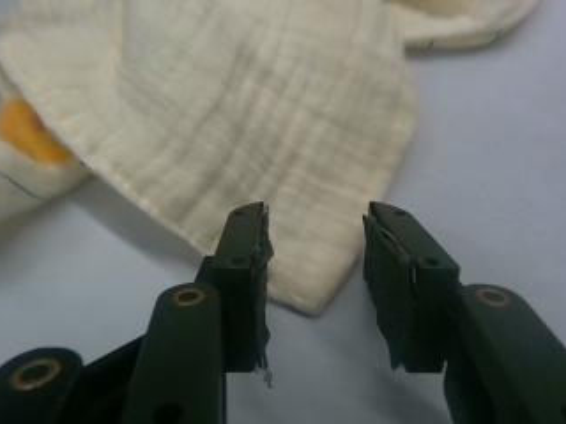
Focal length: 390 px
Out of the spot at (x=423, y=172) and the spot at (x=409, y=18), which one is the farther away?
Comparing the spot at (x=423, y=172) with the spot at (x=409, y=18), the object at greater depth is the spot at (x=409, y=18).
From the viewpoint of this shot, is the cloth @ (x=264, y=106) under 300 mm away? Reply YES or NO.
YES.
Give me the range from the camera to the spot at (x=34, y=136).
The spot at (x=34, y=136) sits 143 mm from the camera.
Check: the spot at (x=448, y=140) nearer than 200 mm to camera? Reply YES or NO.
YES.
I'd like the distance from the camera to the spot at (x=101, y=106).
From the lens, the spot at (x=101, y=106) is about 148 mm away.
